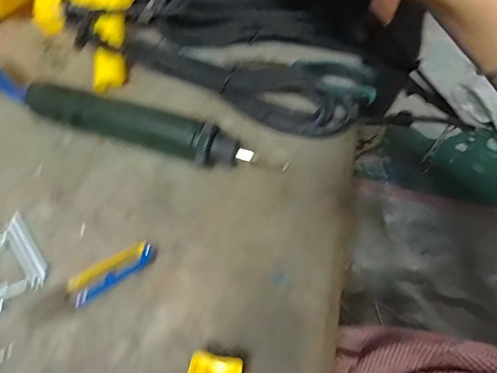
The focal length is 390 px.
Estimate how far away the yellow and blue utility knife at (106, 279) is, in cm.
30.2
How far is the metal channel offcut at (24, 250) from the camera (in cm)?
31.1
